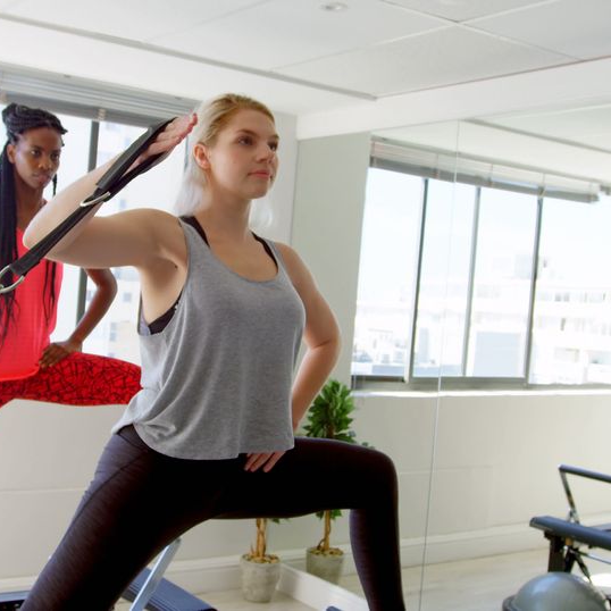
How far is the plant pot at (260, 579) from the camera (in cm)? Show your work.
Endpoints: (260, 558), (260, 603)
Actual size ~ 20.8 cm
Size in the image = 603 - 558 = 45 px
Focal length ~ 980 px
Depth = focal length * actual size / size in the image = 980 * 20.8 / 45 = 453.0 cm
